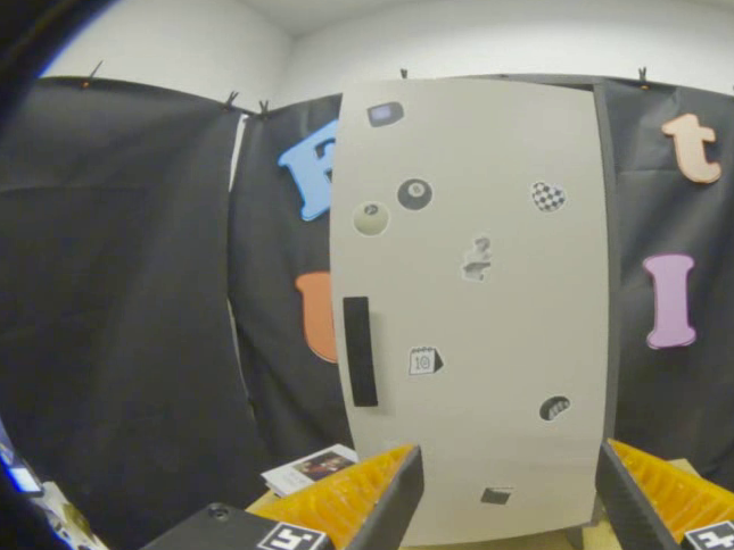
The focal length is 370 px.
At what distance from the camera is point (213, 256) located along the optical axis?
1.24 metres

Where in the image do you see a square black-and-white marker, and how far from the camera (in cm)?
[293,542], 6.8 cm

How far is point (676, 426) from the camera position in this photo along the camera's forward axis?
28.10 inches

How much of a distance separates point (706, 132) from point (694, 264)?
0.54 m

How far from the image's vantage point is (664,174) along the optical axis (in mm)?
780

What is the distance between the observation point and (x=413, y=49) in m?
1.27

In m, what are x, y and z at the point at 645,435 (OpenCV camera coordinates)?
(0.796, 0.567, 0.759)

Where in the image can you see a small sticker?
(423, 360)

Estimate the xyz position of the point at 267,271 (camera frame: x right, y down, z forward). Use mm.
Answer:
(-350, -21, 1243)

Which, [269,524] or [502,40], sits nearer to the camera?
[269,524]

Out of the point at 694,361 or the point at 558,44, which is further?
the point at 558,44

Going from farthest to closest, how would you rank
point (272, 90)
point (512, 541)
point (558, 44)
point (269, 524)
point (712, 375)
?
point (272, 90) → point (558, 44) → point (712, 375) → point (512, 541) → point (269, 524)

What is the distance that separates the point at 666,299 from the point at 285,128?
149.7 cm

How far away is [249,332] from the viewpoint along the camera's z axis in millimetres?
1241

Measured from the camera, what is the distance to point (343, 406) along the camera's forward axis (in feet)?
3.59

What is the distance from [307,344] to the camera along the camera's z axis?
3.810 feet

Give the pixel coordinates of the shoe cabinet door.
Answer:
(475, 313)

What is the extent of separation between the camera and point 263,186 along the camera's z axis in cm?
130.9

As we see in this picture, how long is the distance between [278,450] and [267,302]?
0.62 meters

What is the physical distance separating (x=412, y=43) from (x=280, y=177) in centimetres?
84.7
